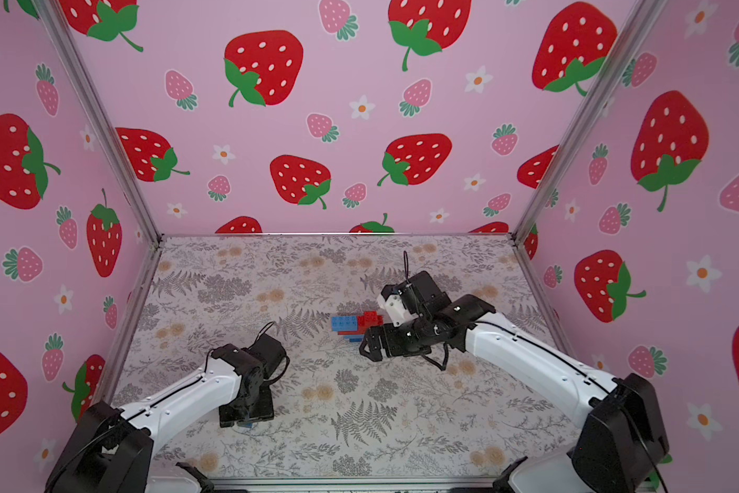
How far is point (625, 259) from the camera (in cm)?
84.6
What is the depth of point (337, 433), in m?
0.849
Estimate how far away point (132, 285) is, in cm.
116.2
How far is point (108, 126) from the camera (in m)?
0.957
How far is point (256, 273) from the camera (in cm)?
114.2
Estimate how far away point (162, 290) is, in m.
1.103
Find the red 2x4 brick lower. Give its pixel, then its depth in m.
(371, 319), 0.924 m
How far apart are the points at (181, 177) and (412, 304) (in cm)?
77.1
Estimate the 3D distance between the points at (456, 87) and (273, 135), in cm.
46.3
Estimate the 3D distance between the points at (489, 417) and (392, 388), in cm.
22.2
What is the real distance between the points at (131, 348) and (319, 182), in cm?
68.0
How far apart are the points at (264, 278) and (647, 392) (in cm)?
87.7
